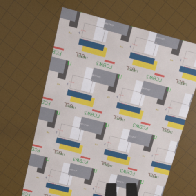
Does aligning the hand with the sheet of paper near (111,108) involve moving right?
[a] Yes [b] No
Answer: [b] No
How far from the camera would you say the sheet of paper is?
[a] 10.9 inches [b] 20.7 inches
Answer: [a] 10.9 inches
